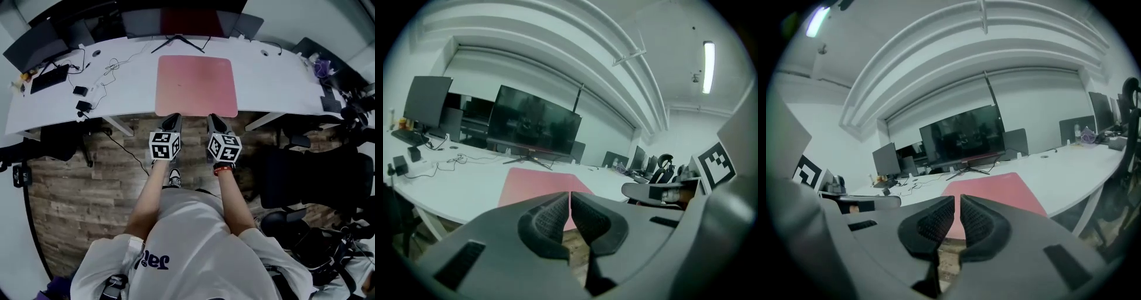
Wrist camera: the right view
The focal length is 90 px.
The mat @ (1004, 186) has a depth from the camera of 16 inches.
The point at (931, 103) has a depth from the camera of 46 inches.
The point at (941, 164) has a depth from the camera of 30 inches.
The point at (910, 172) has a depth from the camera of 41 inches.
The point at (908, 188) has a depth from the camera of 28 inches.
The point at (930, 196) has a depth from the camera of 20 inches.
